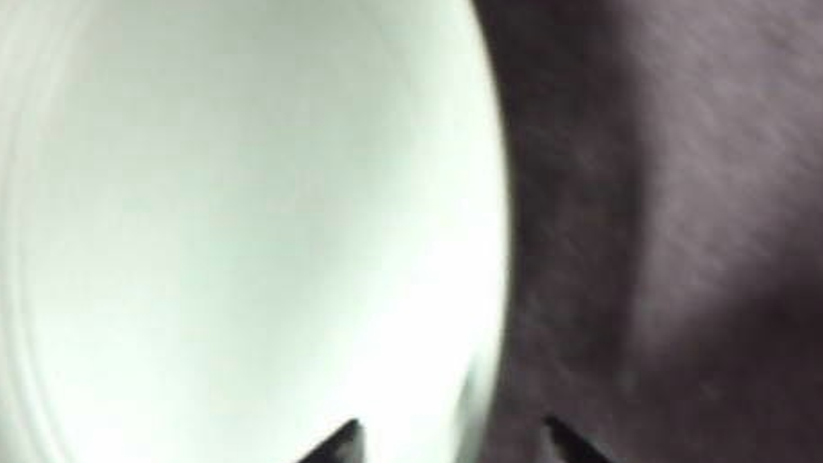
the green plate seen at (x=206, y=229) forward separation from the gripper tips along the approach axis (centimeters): 7.6
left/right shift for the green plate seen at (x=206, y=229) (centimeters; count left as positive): +6.1
